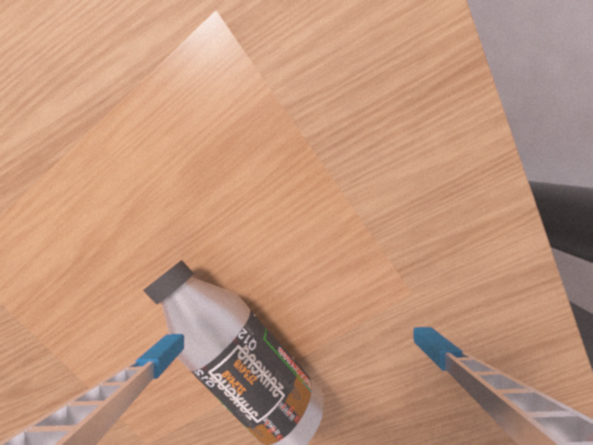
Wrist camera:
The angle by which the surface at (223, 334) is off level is 43 degrees.
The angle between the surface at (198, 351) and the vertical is 84 degrees.
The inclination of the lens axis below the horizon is 76 degrees.
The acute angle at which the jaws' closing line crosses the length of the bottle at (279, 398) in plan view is 54 degrees.
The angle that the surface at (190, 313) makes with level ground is 37 degrees.
